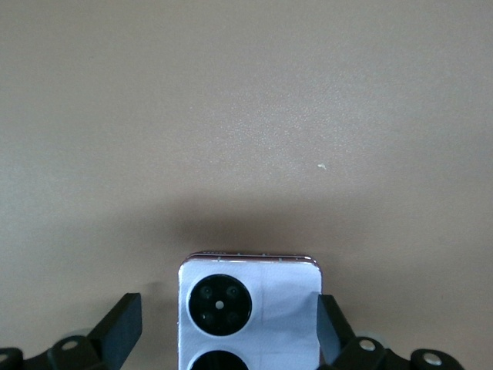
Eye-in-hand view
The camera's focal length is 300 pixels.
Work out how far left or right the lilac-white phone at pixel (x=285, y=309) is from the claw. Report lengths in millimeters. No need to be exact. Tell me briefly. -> About 29 mm to the right, I think.
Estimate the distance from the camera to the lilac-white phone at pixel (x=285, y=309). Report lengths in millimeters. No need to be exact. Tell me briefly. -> Roughly 152 mm.
